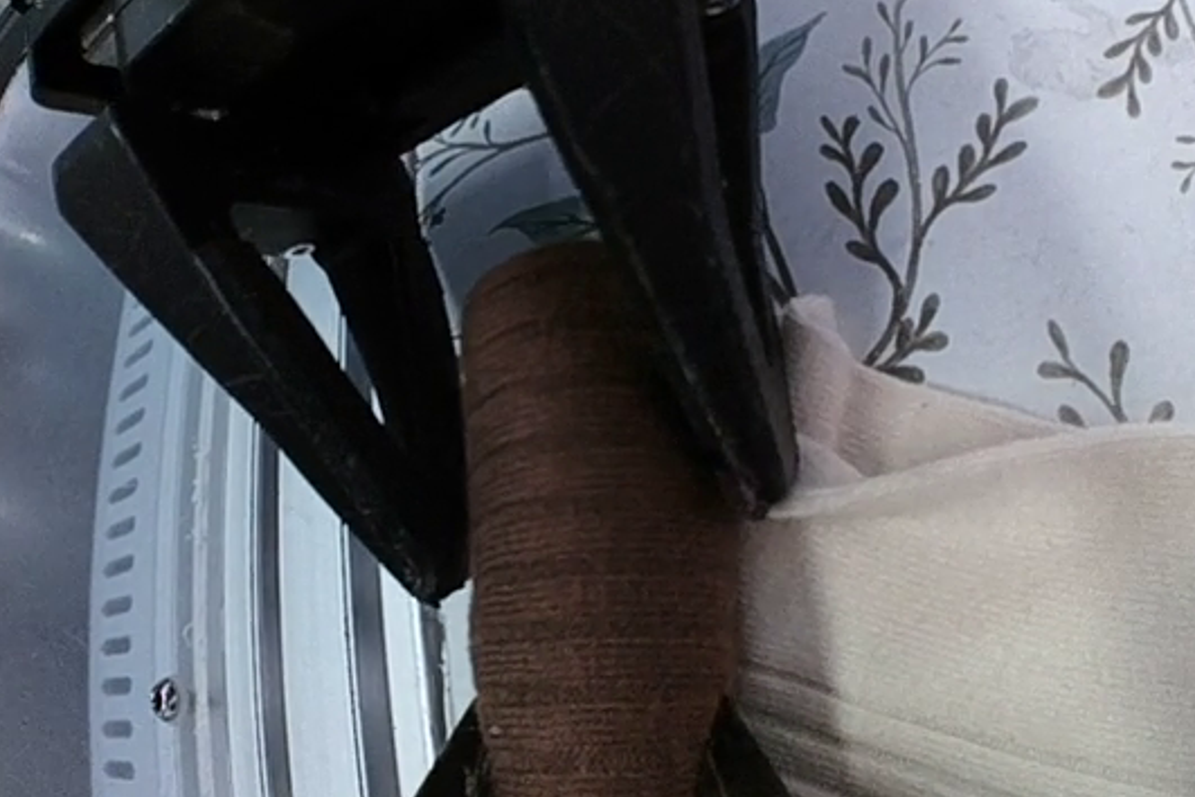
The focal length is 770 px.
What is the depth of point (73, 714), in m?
0.17
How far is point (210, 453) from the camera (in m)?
0.17
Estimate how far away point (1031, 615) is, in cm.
7.8
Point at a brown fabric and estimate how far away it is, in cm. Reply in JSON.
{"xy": [602, 534], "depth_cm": 7.6}
